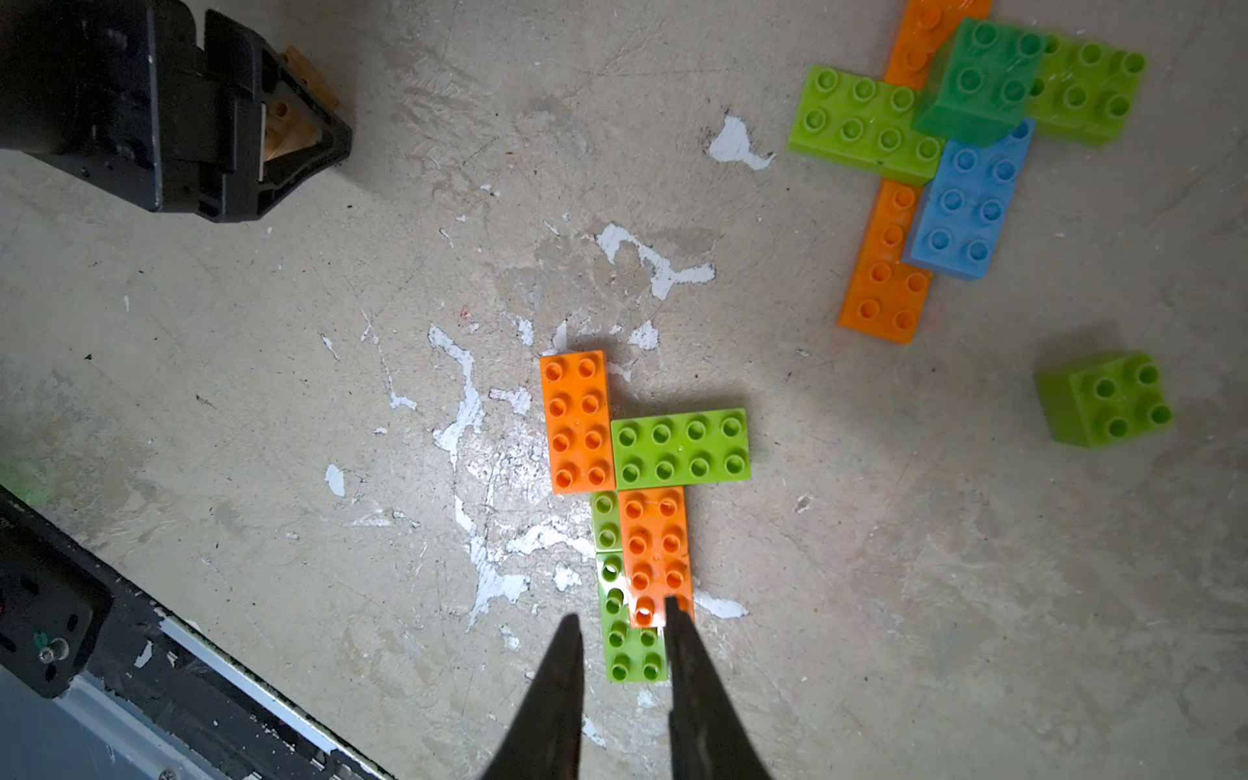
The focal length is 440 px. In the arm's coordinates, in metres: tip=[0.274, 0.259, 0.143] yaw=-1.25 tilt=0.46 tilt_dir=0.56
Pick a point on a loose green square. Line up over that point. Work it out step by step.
Loose green square: at (1106, 398)
Spot straight below the gripper: (651, 498)
Gap right in the image: about 0.188 m
Gap up in the image: about 0.048 m
Image right, in the arm's axes = (cos(yaw), sin(yaw)) = (cos(-1.25), sin(-1.25)) = (0.315, -0.949)
Image up, in the arm's axes = (-sin(yaw), cos(yaw)) = (0.949, 0.315)
Move = gap right * image right + gap up * image up = 0.188 * (0.315, -0.949) + 0.048 * (0.949, 0.315) = (0.105, -0.163) m
Target = tip + move = (0.274, 0.259) + (0.105, -0.163) = (0.379, 0.096) m
Length of the move = sqrt(0.105^2 + (-0.163)^2) = 0.194 m
Lined up before the move (within 0.02 m)? 0.194 >= 0.02, so no
